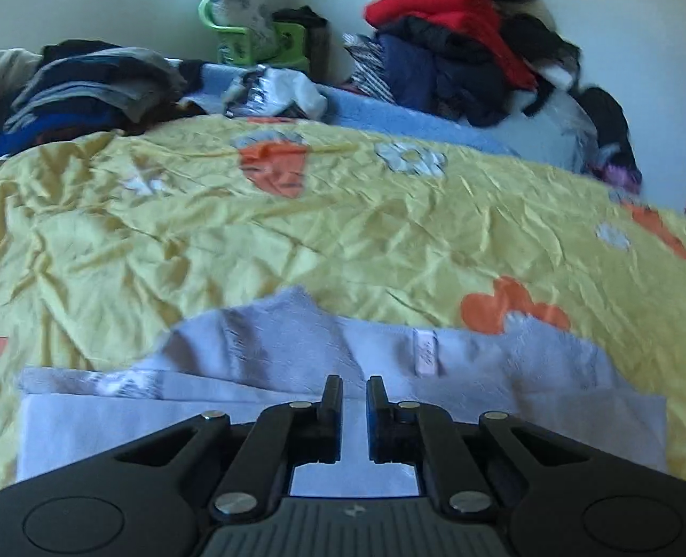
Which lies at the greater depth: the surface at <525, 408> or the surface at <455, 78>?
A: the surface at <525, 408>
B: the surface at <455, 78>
B
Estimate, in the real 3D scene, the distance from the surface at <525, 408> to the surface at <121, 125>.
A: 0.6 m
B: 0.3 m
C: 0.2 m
A
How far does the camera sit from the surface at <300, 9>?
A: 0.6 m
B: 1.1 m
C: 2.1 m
C
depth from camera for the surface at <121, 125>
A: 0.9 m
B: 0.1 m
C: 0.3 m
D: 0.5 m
D
